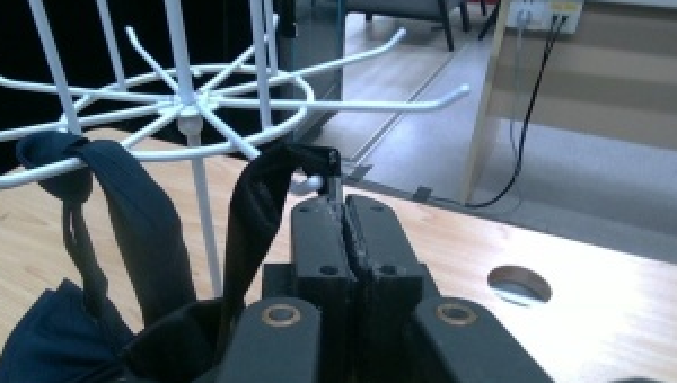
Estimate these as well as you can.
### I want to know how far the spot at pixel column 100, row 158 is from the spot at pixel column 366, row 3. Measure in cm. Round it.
Roughly 312 cm.

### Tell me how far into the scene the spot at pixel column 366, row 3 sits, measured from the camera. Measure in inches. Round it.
It's about 120 in away.

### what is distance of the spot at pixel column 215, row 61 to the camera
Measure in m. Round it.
Around 1.38 m.

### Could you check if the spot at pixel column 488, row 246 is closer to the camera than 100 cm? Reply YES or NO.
YES

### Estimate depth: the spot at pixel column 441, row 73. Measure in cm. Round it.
Roughly 279 cm from the viewpoint.

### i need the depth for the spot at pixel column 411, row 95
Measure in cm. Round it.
251 cm.

